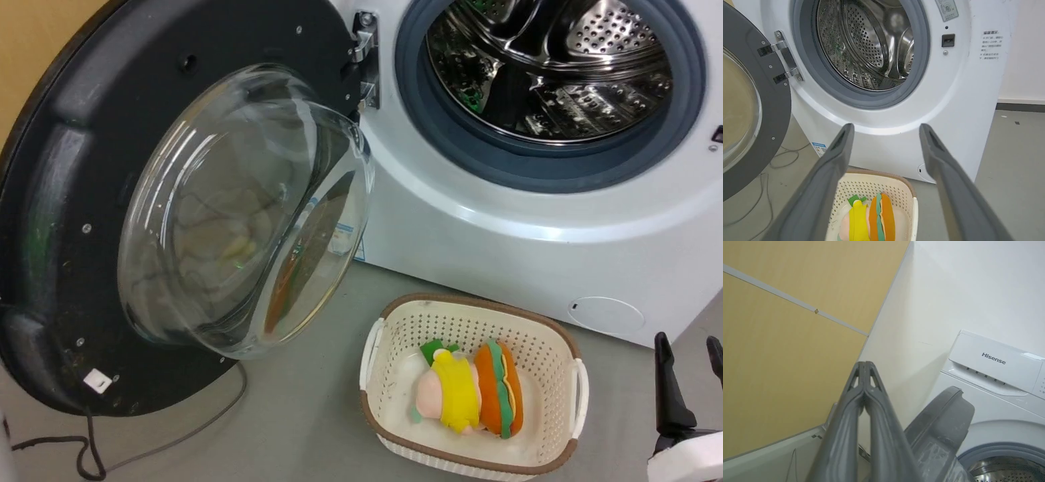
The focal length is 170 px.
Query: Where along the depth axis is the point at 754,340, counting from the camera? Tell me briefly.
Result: Estimated at 52.1 cm.
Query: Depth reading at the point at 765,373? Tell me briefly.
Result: Approximately 60.4 cm.
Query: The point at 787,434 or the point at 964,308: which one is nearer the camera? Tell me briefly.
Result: The point at 787,434 is the nearer one.
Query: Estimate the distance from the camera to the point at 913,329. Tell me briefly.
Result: 106.8 cm, roughly.
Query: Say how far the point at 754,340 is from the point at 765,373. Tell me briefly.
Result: approx 14.9 cm
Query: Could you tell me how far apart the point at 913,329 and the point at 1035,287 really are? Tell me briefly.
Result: 64.5 cm
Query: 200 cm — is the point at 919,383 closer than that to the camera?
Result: Yes
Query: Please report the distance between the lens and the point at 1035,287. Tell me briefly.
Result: 85.3 cm or so.
